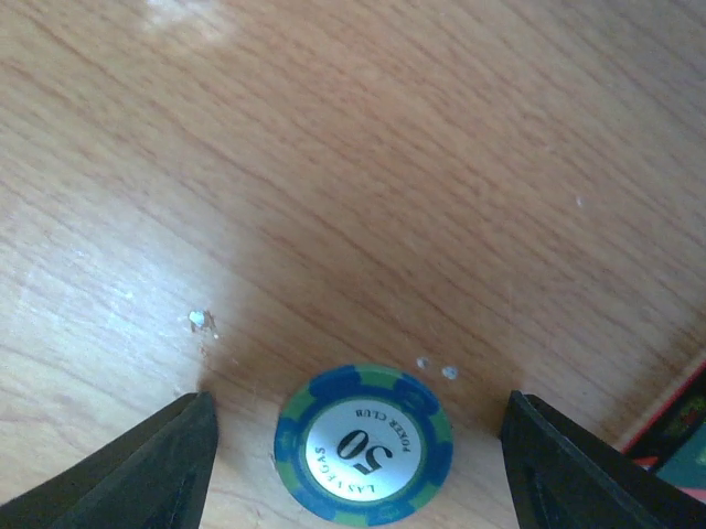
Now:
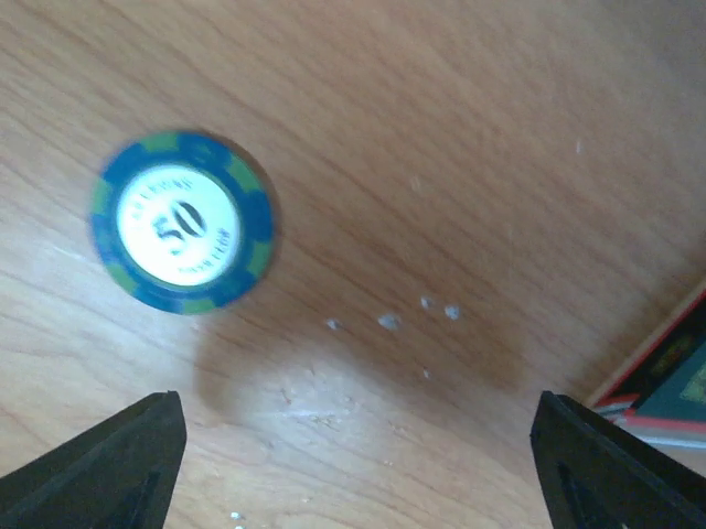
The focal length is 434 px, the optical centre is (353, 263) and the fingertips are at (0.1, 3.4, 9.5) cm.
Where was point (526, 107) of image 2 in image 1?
[523, 158]
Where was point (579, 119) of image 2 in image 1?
[579, 170]
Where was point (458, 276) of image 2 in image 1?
[455, 334]
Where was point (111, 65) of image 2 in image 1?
[92, 121]
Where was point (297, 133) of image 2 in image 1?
[285, 189]
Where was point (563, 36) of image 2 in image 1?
[559, 86]
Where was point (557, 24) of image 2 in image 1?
[553, 73]
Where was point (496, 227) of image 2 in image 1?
[495, 284]
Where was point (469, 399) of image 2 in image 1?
[469, 464]
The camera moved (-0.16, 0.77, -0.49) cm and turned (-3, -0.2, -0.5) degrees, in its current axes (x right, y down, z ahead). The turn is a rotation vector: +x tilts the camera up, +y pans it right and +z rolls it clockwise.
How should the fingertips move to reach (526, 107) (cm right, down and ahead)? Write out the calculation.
Match in image 1: (523, 158)
Lens distortion: small
Corrected for the turn = (523, 158) rotated by (3, 0.2, 0.5) degrees = (528, 135)
Parallax in y = 135 - 107 = 28 px
Pixels from centre = 135 - 263 = -128 px
Depth = (focal length · move down - pixels from centre · move ahead) / parallax = (434 · 0.77 - (-128) · (-0.49)) / 28 = (334.18 - 62.72) / 28 = 271.46 / 28 = 9.7 cm
Right of the camera = (x - centre x) · depth / focal length = (526 - 353) · 9.7 / 434 = 3.9 cm
Down from the camera = (y - centre y) · depth / focal length = (107 - 263) · 9.7 / 434 = -3.5 cm
Offset = (right, down, depth) - fingertips = (3.9, -3.5, 9.7) - (0.1, 3.4, 9.5) = (3.8, -6.9, 0.2) cm
Between the fingers? no
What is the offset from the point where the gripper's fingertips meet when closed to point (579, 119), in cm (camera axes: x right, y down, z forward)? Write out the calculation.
Match in image 1: (579, 170)
Lens distortion: small
Corrected for the turn = (579, 170) rotated by (3, 0.2, 0.5) degrees = (585, 148)
Parallax in y = 148 - 119 = 29 px
Pixels from centre = 148 - 263 = -115 px
Depth = (focal length · move down - pixels from centre · move ahead) / parallax = (434 · 0.77 - (-115) · (-0.49)) / 29 = (334.18 - 56.35) / 29 = 277.83 / 29 = 9.6 cm
Right of the camera = (x - centre x) · depth / focal length = (579 - 353) · 9.6 / 434 = 5.0 cm
Down from the camera = (y - centre y) · depth / focal length = (119 - 263) · 9.6 / 434 = -3.2 cm
Offset = (right, down, depth) - fingertips = (5.0, -3.2, 9.6) - (0.1, 3.4, 9.5) = (4.9, -6.6, 0.1) cm
Between the fingers? no
